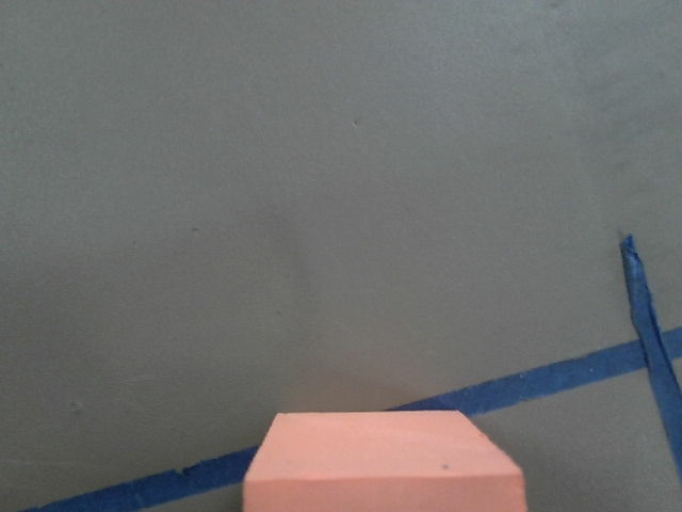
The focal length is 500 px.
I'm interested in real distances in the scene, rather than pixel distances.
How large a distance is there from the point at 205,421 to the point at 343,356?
0.166 feet

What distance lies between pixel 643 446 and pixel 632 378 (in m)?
0.023

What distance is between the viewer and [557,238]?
17.3 centimetres

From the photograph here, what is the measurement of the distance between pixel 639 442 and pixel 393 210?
0.114m

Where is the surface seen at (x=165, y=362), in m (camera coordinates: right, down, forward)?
(-0.059, 0.035, 0.166)

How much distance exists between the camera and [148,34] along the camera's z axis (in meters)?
0.177

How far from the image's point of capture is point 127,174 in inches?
6.78

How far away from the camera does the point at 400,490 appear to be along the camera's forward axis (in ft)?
0.332

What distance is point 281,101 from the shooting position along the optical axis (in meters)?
0.176

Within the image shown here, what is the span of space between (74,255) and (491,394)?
14.9cm

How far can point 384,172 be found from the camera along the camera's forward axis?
6.85 inches

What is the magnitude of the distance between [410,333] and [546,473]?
64 mm

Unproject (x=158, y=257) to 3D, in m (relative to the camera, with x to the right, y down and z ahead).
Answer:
(-0.063, 0.000, 0.170)

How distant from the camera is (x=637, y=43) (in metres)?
0.181

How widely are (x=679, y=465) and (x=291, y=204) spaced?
6.23 inches

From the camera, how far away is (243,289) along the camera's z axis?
6.65 inches

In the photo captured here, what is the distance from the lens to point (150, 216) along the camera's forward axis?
171 mm

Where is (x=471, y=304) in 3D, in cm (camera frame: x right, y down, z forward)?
(4.5, 1.6, 17.0)
